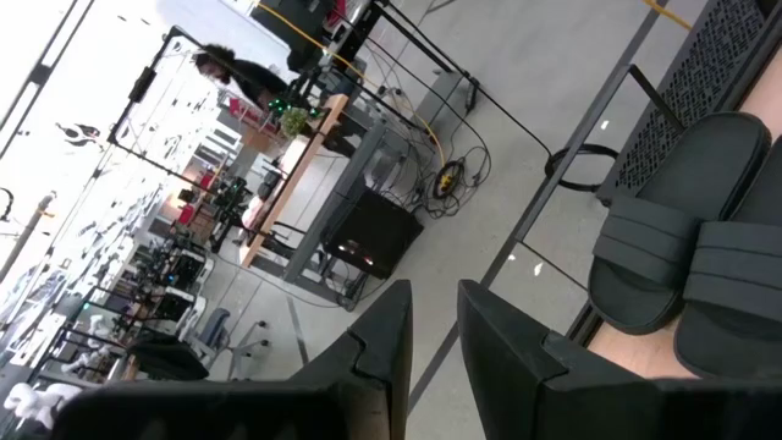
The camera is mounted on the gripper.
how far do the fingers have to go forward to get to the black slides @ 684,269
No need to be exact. 9 in
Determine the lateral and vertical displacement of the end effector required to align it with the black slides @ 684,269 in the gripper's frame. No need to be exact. 10 in to the right, 4 in down
